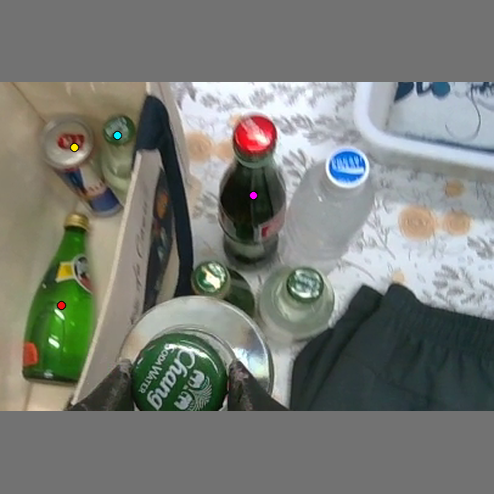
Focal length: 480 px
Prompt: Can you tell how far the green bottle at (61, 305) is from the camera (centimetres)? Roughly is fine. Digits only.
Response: 49

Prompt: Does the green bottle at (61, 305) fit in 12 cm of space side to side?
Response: Yes

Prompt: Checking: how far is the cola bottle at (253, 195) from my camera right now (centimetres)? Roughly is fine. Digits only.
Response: 35

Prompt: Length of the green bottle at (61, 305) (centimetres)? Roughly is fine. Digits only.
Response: 18

